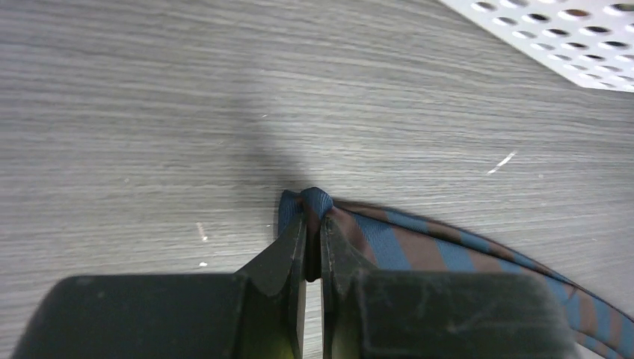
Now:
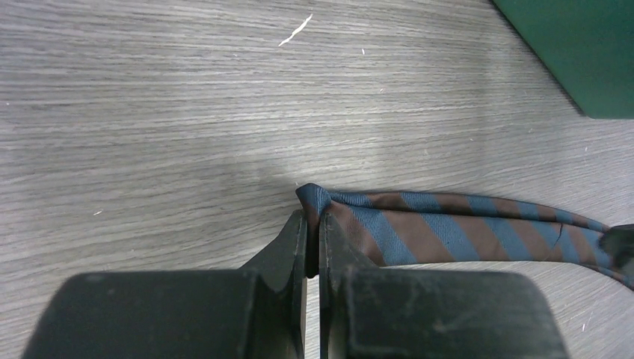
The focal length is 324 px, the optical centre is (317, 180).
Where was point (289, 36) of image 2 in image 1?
[495, 167]
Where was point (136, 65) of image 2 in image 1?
[397, 193]
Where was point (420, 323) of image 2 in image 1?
on the gripper
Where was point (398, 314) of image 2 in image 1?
on the gripper
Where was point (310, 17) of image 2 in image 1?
[514, 152]
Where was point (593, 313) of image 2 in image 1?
out of view
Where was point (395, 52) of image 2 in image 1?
[562, 175]
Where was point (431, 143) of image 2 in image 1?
[562, 242]
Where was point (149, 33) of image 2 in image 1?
[411, 171]
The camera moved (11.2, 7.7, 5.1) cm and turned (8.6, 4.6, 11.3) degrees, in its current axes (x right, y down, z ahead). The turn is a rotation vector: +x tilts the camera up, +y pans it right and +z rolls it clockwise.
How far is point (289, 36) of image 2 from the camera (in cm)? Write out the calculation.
In image 1: (495, 167)
Lens distortion: small
Corrected for the turn = (495, 167) rotated by (-8.6, -4.6, -11.3) degrees = (461, 184)
Shift in x = 461 − 289 = 172 px
Pixels from centre = 461 − 317 = 144 px
Depth = (focal length × move right − pixels from centre × move ahead) ÷ shift = (324 × 11.2 − 144 × 5.1) ÷ 172 = (3628.8 − 734.4) ÷ 172 = 2894.4 ÷ 172 = 16.8 cm
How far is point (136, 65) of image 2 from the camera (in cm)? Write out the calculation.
In image 1: (397, 193)
Lens distortion: small
Corrected for the turn = (397, 193) rotated by (-8.6, -4.6, -11.3) degrees = (377, 228)
Shift in x = 377 − 136 = 241 px
Pixels from centre = 377 − 317 = 60 px
Depth = (focal length × move right − pixels from centre × move ahead) ÷ shift = (324 × 11.2 − 60 × 5.1) ÷ 241 = (3628.8 − 306) ÷ 241 = 3322.8 ÷ 241 = 13.8 cm
